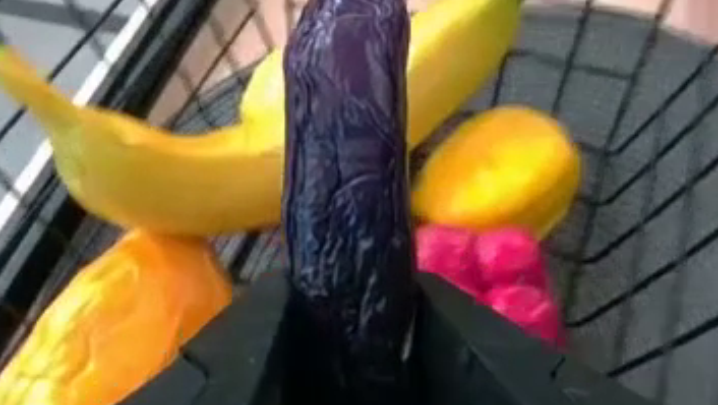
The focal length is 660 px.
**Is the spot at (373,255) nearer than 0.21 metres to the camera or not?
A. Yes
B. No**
A

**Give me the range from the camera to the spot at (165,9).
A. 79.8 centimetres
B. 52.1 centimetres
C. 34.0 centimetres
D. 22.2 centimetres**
C

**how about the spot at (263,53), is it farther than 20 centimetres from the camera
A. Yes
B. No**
A

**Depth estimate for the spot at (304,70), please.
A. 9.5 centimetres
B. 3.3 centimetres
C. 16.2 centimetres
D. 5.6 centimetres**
A

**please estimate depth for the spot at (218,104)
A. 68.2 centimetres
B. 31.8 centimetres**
B

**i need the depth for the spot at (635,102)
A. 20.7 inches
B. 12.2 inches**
B

